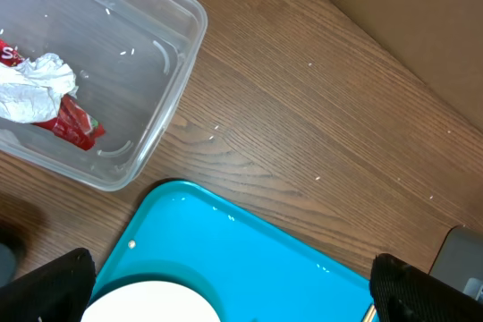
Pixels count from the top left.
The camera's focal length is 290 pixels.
(1) With respect to the gripper, is the red wrapper @ (x=76, y=125) located on the left or on the right?
Solution: left
(2) need to line up on the crumpled white napkin @ (x=23, y=85), how much each way
Give it in meters. Just the number. Count right and up as positive.
Solution: -0.193, 0.019
(3) How far in the gripper's pointing direction does the crumpled white napkin @ (x=23, y=85) lie beyond the fingertips (meters)? Just the number.
Solution: 0.197
